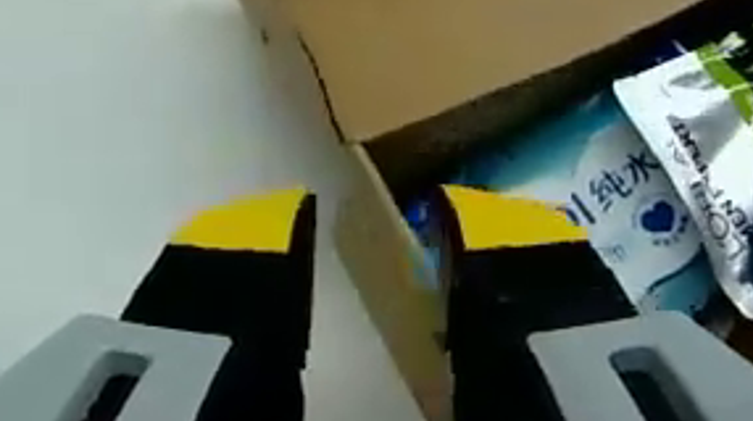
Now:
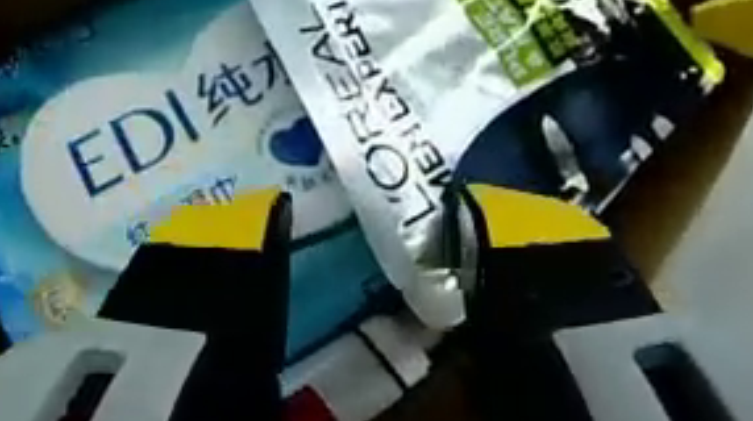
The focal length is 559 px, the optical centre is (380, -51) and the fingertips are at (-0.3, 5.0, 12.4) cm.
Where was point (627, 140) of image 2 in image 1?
out of view
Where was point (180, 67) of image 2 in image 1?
[574, 175]
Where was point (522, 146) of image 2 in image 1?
out of view
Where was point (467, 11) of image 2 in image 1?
[748, 122]
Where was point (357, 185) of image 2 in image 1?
[706, 238]
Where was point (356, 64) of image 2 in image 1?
[693, 163]
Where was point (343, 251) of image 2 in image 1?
[684, 282]
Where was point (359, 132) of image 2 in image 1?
[702, 206]
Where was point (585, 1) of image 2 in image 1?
out of view
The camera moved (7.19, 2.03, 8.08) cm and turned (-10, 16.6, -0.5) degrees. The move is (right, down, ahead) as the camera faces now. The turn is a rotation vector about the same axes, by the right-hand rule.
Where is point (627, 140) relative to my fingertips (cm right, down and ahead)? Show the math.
In image 1: out of view, so can't triangulate
Depth by eye ≈ 16.2 cm
Right of the camera ≈ 8.1 cm
Down from the camera ≈ 6.3 cm
From the fingertips = (right, down, depth) − fingertips = (8.1, 6.3, 16.2) − (-0.3, 5.0, 12.4) = (8.4, 1.3, 3.8) cm
Would closing now pinch that exact spot? no
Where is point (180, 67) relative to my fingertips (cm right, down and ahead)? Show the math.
In image 1: (574, 175)
Lens distortion: too large to triangulate
Depth by eye ≈ 15.0 cm
Right of the camera ≈ -5.7 cm
Down from the camera ≈ 3.4 cm
From the fingertips = (right, down, depth) − fingertips = (-5.7, 3.4, 15.0) − (-0.3, 5.0, 12.4) = (-5.4, -1.6, 2.6) cm
Would closing now pinch that exact spot? no
